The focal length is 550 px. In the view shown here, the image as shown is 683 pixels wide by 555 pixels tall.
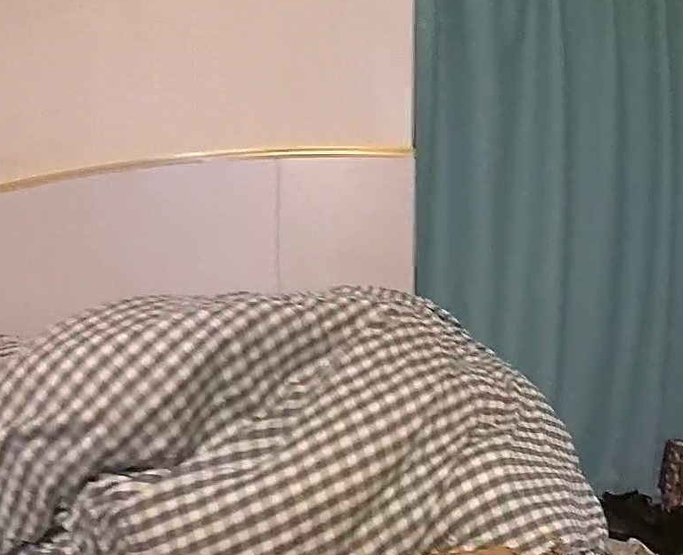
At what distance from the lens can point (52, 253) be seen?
4.252 feet

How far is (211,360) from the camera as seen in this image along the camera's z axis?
53.9 centimetres

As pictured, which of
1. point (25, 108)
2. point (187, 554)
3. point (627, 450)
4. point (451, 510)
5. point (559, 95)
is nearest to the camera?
point (187, 554)

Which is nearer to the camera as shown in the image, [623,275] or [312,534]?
[312,534]

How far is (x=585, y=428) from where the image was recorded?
5.114 ft

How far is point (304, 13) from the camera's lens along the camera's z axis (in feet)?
4.219

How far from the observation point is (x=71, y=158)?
128.2 centimetres

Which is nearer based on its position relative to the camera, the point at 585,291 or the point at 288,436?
the point at 288,436

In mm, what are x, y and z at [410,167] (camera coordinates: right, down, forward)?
(163, -276, 1347)

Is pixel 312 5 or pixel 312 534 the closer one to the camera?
pixel 312 534

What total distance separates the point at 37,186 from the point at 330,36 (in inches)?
32.30

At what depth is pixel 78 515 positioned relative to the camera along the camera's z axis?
0.479 metres

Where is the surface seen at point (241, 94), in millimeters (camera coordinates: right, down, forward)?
(-249, -459, 1300)

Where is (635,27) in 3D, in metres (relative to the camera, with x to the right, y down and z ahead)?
(0.844, -0.826, 1.397)

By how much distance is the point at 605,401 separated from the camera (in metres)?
1.552

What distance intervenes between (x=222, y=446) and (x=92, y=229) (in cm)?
99.0

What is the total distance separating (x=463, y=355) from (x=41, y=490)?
51.7 cm

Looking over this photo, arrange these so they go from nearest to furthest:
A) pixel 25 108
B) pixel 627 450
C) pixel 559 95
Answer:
1. pixel 25 108
2. pixel 559 95
3. pixel 627 450

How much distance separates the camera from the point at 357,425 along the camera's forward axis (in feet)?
1.719

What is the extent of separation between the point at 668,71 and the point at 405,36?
82.6 centimetres

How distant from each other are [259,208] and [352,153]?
0.843 ft

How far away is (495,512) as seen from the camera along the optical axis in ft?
1.603

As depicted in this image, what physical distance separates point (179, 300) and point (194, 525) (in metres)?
0.262
